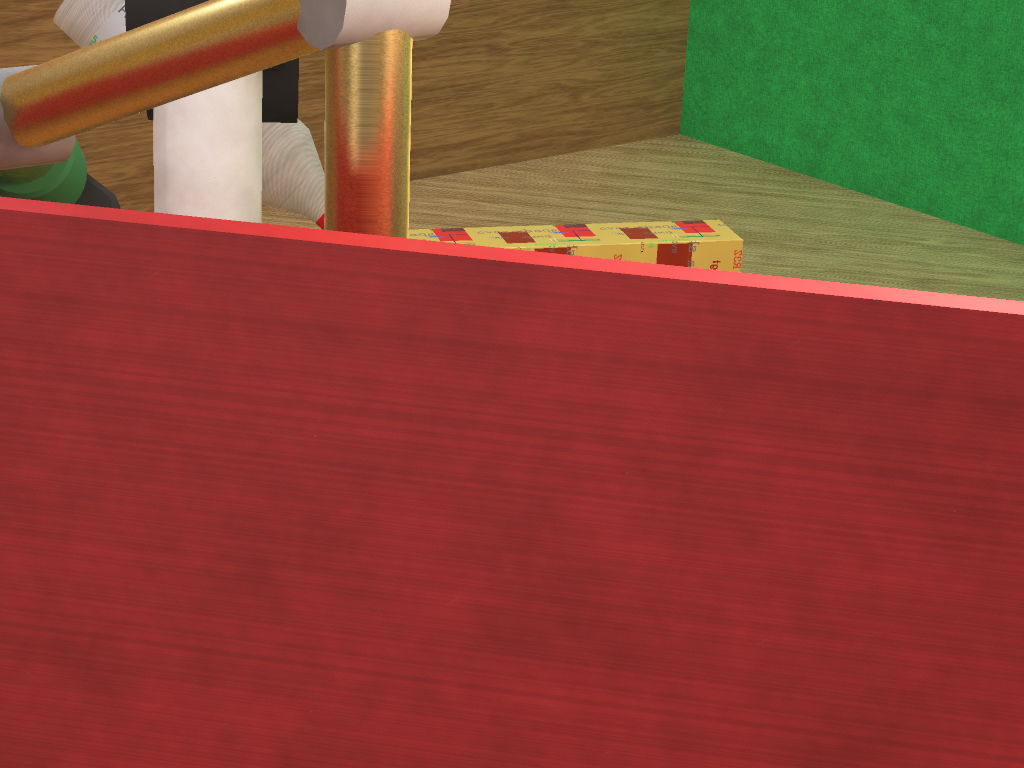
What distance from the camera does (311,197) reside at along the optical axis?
192.7 cm

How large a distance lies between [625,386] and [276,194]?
0.942 metres

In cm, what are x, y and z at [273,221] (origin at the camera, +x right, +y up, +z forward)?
(-57.5, 39.2, 511.7)

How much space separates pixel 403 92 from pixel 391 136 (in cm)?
2.4

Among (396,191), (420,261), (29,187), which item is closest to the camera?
(420,261)

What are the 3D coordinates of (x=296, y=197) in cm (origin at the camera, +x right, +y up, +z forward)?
(-19.5, 16.9, 192.3)

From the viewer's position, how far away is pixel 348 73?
1.092 meters

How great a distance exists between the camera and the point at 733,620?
1.066 metres

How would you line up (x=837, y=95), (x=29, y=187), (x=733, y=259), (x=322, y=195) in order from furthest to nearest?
(x=837, y=95), (x=322, y=195), (x=733, y=259), (x=29, y=187)

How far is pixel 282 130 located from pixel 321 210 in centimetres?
8.1

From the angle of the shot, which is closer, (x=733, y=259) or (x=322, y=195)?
(x=733, y=259)

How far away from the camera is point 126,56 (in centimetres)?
116.5

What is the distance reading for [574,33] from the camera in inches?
224.90

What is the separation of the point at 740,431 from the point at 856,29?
4643 mm

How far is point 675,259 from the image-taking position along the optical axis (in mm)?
1669

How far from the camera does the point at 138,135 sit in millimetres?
4936

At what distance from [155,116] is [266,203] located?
0.306 metres

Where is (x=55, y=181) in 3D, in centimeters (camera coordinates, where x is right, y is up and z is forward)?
(-28.4, 12.6, 132.1)

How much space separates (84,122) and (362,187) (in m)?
0.194

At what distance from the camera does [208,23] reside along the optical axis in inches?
44.50

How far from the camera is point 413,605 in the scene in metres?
1.096

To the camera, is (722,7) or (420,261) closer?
(420,261)

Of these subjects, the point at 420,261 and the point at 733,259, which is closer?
the point at 420,261
